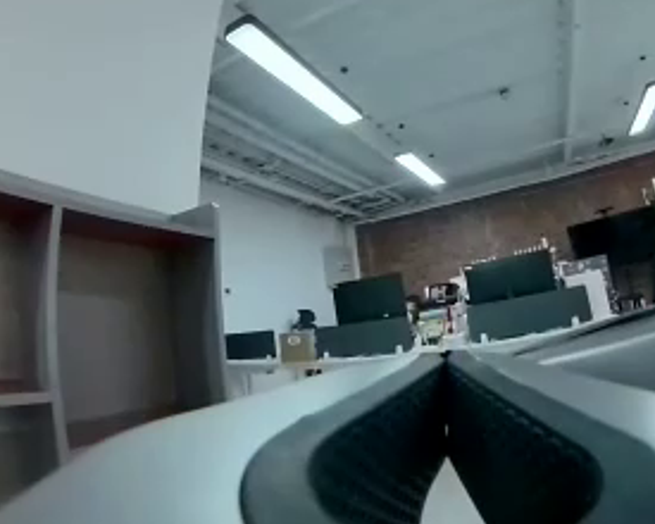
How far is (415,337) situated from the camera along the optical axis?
253.5 cm

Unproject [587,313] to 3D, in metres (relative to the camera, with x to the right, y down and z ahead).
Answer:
(1.538, 0.384, 1.833)

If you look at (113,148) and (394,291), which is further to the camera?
(394,291)

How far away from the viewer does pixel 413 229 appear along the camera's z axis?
457.9 centimetres

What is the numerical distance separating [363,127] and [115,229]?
3033 millimetres

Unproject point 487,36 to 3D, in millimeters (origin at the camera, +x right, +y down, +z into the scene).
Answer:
(1074, -1615, 2059)

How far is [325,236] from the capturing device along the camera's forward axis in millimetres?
5006

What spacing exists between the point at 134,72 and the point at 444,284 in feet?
12.78

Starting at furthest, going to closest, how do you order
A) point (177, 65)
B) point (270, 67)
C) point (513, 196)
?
1. point (513, 196)
2. point (270, 67)
3. point (177, 65)

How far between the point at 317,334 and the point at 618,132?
154.39 inches

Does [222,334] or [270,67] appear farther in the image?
[270,67]

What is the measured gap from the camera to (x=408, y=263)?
4587mm

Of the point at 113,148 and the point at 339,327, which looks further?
the point at 339,327

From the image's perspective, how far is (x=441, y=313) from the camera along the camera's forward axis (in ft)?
8.20

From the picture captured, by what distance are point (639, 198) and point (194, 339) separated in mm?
4728

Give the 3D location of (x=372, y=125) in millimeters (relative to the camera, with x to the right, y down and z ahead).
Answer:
(398, -1325, 3322)

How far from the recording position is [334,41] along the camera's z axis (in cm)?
219.5

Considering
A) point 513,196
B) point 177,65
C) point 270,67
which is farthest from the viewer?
point 513,196

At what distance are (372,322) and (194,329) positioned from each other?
2143 mm

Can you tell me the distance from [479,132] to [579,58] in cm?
158.9

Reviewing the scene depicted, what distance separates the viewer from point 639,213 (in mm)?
3181

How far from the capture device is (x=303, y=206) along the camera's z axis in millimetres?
4915

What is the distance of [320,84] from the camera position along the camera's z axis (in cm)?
203.8
